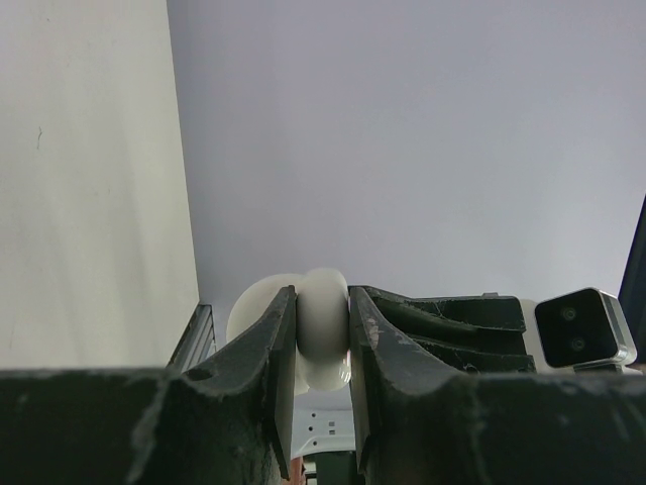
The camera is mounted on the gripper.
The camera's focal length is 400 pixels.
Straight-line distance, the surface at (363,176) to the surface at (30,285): 552 mm.
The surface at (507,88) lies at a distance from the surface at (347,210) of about 357 mm.
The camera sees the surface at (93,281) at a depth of 343 mm.
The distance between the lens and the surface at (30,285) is 261 mm.
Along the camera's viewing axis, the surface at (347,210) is 739 mm out.
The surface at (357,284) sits 780 mm from the camera.
